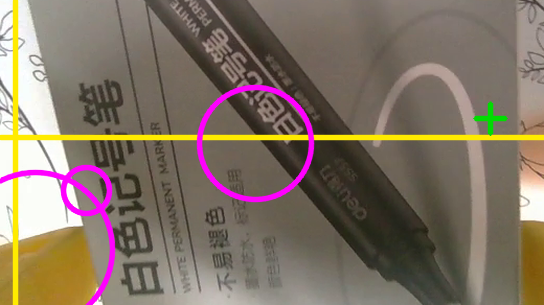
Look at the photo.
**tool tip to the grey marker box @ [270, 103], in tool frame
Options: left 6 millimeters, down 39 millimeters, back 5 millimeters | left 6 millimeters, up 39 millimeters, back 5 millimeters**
left 6 millimeters, up 39 millimeters, back 5 millimeters

